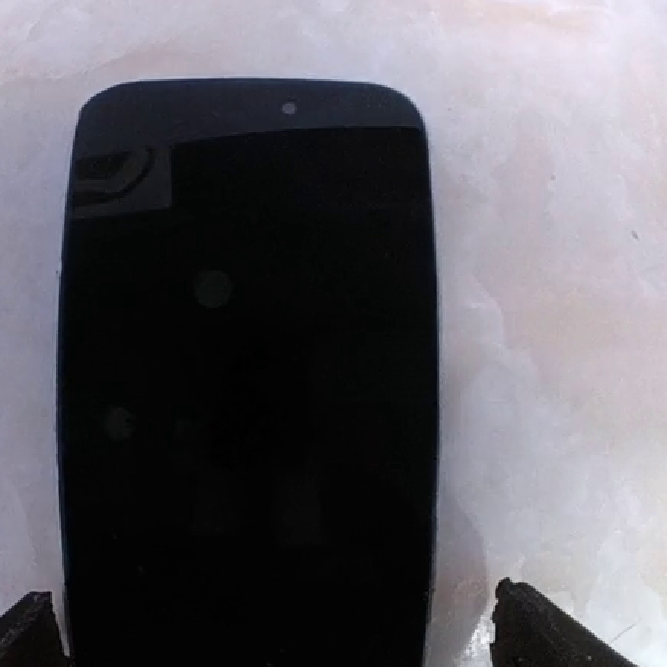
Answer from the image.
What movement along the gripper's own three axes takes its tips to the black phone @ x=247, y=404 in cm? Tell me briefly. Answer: Roughly 0.5 cm left, 3.8 cm up and 1.9 cm forward.
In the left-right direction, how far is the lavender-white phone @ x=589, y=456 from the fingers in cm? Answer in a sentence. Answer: I'd need a view that shows the lavender-white phone, and this one doesn't.
